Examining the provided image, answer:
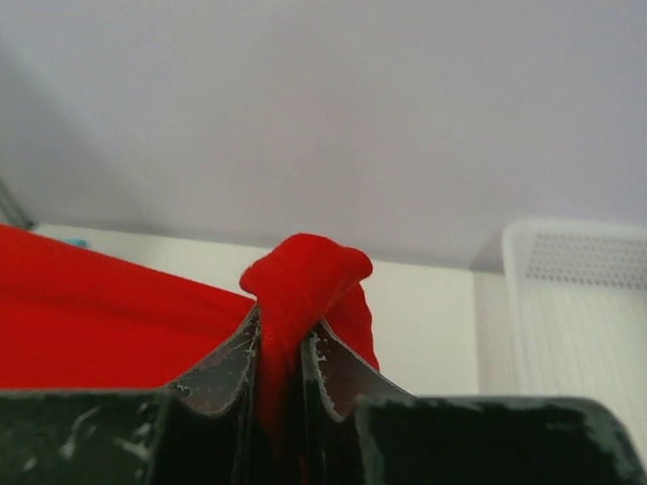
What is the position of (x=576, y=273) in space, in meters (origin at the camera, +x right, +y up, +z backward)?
(0.377, -0.046, -0.670)

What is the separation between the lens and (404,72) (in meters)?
0.524

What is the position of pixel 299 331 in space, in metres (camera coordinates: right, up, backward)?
(-0.006, -0.021, -0.104)

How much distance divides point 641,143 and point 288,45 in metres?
0.434

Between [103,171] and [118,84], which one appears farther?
[103,171]

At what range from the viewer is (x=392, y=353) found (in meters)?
0.617

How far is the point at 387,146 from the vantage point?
602 mm

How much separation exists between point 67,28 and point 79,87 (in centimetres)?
8.9

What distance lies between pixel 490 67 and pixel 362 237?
1.077 ft

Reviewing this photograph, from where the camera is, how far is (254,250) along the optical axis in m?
0.770

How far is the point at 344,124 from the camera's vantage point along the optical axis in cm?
59.2

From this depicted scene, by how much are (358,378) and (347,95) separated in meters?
0.523

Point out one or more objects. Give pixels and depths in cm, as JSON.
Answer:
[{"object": "basket", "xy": [618, 303], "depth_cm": 64.6}]

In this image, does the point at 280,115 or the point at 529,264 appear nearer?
the point at 280,115

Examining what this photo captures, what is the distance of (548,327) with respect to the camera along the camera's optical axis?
24.68 inches

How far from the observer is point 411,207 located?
0.670m

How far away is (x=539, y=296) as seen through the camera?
663 mm

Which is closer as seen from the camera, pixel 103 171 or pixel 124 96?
pixel 124 96
